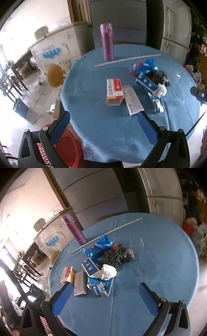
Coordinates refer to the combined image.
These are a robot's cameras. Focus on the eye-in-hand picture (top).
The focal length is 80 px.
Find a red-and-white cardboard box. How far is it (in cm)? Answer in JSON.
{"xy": [114, 92], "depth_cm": 23.6}
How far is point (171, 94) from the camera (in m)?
0.25
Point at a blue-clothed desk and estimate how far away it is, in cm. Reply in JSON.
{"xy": [90, 80], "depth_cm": 35.2}
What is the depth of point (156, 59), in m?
0.44
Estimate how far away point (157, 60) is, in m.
0.43
